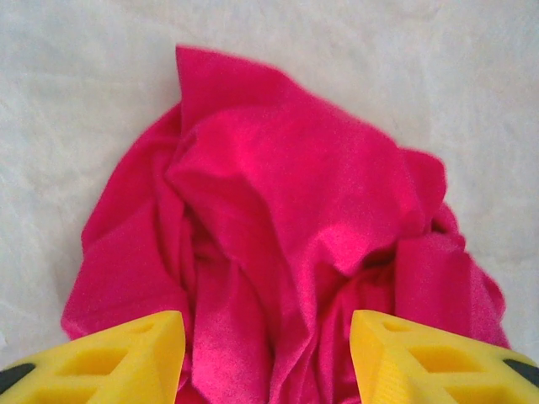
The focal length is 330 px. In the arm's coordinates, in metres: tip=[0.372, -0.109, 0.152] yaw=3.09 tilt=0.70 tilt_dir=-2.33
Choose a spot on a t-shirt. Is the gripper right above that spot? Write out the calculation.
T-shirt: at (278, 209)
Where the gripper would land: (179, 278)
Gap right in the picture ≈ 0.045 m
Gap up in the picture ≈ 0.036 m
Picture right, in the arm's axes = (cos(yaw), sin(yaw)) = (cos(3.09), sin(3.09)) = (-0.999, 0.052)
Picture up, in the arm's axes = (-sin(yaw), cos(yaw)) = (-0.052, -0.999)
Move = gap right × picture right + gap up × picture up = 0.045 × (-0.999, 0.052) + 0.036 × (-0.052, -0.999) = (-0.047, -0.034) m
Goal = tip + move = (0.372, -0.109) + (-0.047, -0.034) = (0.325, -0.143) m
Distance to move = √((-0.047)² + (-0.034)²) = 0.058 m
Lined up (within 0.02 m)? 0.058 ≥ 0.02, so no
